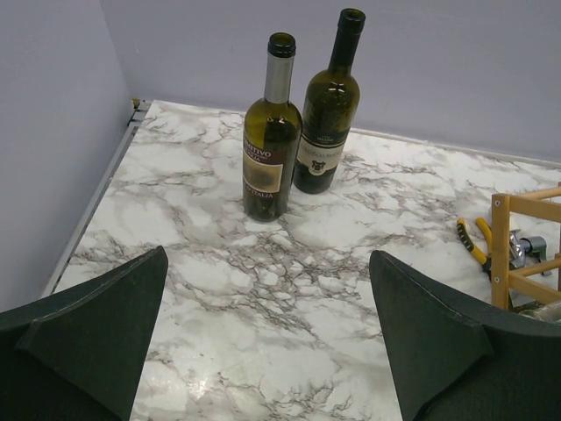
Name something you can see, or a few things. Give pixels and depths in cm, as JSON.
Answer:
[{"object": "green bottle", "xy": [270, 132], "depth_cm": 40.8}, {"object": "label", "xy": [266, 171], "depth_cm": 45.3}, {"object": "veined marble table", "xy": [263, 263], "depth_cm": 52.5}]

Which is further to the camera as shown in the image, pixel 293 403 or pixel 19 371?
pixel 293 403

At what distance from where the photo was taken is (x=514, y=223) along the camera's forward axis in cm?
61.9

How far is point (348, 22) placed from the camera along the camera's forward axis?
381mm

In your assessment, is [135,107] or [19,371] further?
[135,107]

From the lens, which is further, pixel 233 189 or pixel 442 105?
pixel 442 105

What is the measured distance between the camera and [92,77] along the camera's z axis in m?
0.565

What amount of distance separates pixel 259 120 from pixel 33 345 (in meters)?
0.365

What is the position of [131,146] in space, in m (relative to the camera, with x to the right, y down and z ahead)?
(-0.278, -0.124, 0.624)

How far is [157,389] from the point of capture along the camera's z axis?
418 mm

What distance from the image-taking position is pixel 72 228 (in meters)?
0.548

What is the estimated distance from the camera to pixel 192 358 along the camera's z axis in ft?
1.449

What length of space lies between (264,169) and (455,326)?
38.9cm

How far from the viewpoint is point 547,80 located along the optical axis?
59.2 cm

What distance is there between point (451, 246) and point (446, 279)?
6.6 cm

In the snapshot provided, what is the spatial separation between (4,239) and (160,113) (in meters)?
0.361

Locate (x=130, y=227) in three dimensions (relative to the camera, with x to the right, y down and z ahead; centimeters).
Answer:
(-23.9, 2.0, 53.4)

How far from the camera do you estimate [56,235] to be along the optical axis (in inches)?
20.35
